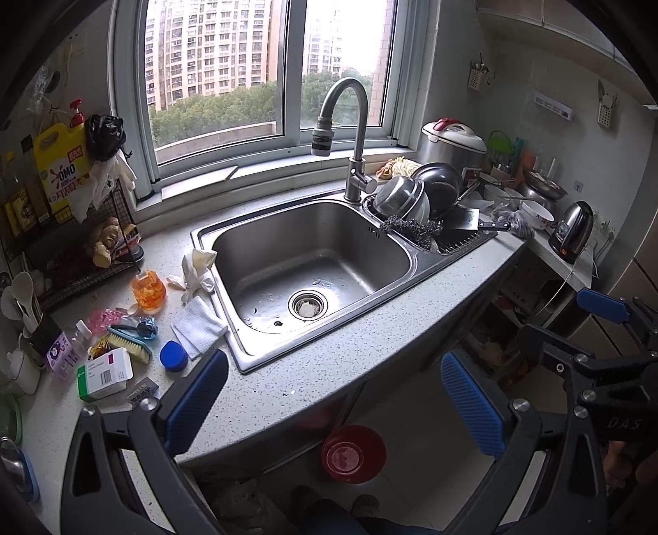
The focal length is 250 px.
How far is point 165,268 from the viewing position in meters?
0.455

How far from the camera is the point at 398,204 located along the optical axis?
24.15 inches

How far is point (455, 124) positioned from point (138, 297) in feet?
3.362

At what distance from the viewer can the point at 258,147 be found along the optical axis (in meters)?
0.686

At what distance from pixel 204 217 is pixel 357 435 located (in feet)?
2.780

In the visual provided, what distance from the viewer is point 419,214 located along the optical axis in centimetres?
59.4

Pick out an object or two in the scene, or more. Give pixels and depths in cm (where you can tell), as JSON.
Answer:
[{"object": "bench", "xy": [313, 383], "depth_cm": 32.1}, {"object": "sink", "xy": [247, 354], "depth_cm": 34.2}, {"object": "drain strainer", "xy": [307, 307], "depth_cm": 67.9}, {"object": "carton", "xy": [105, 373]}]

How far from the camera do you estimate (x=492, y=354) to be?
1077 mm

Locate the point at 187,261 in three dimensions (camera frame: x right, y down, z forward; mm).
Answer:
(-251, -26, 382)

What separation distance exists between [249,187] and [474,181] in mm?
749

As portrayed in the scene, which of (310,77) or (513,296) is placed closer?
(310,77)

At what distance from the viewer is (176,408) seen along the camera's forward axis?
6.5 centimetres

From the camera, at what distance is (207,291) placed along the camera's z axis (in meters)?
0.417

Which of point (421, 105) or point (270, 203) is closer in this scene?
point (270, 203)

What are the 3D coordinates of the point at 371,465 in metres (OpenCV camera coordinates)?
(0.134, 0.662, 0.700)

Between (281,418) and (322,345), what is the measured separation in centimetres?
12.6

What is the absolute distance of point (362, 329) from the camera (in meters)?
0.392

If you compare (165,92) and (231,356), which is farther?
(165,92)
